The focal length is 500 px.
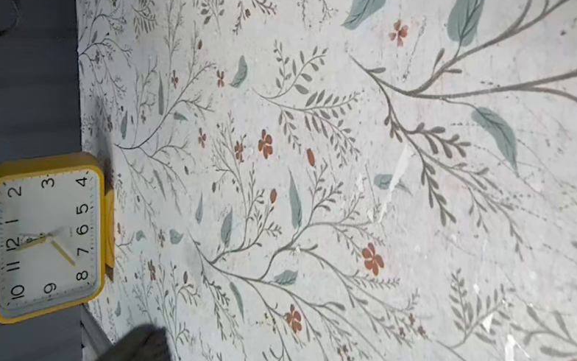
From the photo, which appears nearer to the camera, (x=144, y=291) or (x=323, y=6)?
(x=323, y=6)

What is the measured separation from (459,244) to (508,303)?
2.8 cm

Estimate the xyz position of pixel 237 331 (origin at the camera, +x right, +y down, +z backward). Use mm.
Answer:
(-29, 92, -388)

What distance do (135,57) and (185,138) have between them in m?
0.128

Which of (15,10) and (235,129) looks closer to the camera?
(235,129)

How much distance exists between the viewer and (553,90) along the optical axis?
14.9 cm

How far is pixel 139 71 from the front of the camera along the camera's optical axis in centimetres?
49.5

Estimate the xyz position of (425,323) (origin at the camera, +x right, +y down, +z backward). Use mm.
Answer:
(61, 57, -224)

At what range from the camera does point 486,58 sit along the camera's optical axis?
169mm

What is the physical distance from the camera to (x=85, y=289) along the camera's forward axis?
64.4cm

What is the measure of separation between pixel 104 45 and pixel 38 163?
12.8 cm

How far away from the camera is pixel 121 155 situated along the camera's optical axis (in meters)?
0.571

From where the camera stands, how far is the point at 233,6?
0.330 metres

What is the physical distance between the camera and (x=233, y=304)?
0.388m

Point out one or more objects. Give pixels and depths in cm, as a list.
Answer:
- yellow clock (45, 238): 60.7 cm

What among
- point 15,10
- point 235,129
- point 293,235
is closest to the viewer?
point 293,235

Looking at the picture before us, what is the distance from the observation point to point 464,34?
176mm

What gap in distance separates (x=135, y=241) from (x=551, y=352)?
459mm
